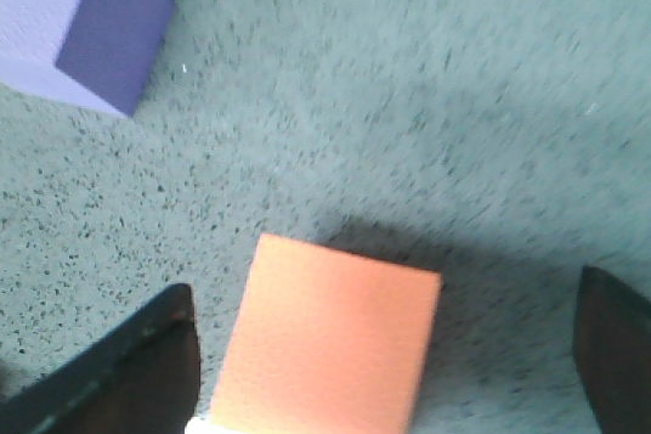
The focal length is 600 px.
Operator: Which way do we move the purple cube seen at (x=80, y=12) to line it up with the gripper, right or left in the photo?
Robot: right
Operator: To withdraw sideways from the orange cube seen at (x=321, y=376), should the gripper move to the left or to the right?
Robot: right
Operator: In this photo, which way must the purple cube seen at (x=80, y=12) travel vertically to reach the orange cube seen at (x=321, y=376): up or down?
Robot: down
